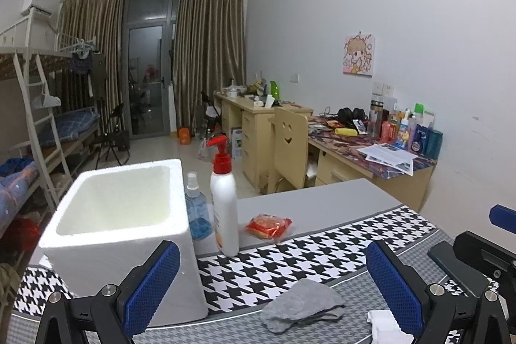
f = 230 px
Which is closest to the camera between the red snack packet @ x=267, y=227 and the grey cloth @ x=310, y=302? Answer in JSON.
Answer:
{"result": "grey cloth"}
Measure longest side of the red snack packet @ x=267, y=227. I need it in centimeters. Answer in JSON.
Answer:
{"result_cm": 7.5}
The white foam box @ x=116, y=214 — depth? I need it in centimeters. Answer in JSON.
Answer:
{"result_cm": 29.7}
